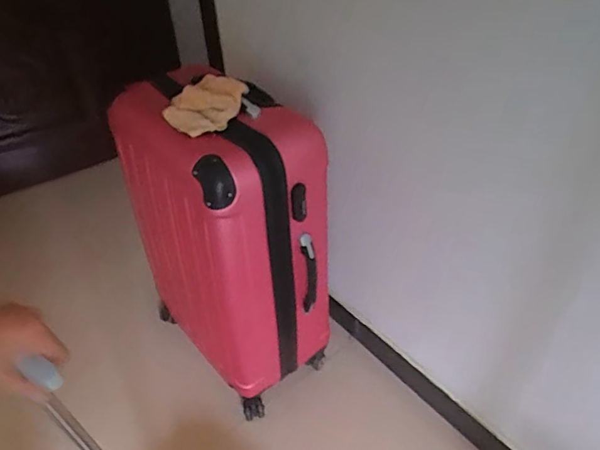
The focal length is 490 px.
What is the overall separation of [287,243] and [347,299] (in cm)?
44.7

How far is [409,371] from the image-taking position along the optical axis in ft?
4.029

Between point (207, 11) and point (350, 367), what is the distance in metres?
1.007

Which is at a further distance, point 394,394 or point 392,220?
point 394,394

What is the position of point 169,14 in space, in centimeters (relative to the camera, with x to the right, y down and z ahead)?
(-47.6, -76.7, 178.4)

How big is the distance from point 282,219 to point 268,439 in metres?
0.727

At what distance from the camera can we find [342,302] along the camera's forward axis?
1353 mm

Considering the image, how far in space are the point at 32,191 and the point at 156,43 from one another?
0.989m

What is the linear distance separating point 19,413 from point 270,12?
1.034 metres

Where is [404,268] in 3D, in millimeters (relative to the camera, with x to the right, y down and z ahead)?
(235, 98, 1096)

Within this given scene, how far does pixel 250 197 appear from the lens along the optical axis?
0.845 m

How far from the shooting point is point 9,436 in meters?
1.086

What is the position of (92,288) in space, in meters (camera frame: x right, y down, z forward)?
(-0.928, 0.285, 2.187)

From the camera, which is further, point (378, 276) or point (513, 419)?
point (378, 276)

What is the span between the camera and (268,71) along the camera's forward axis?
1.118 metres

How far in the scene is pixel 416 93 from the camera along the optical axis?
21.88 inches

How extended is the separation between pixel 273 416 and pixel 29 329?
39.04 inches

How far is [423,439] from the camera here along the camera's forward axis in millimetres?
1179

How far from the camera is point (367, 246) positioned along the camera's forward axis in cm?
115.3

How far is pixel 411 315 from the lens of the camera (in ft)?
3.820

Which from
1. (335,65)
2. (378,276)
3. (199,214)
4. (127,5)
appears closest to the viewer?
(335,65)

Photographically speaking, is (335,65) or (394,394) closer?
(335,65)

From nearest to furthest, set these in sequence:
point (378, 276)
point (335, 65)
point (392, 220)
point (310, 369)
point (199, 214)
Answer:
point (335, 65), point (199, 214), point (392, 220), point (378, 276), point (310, 369)
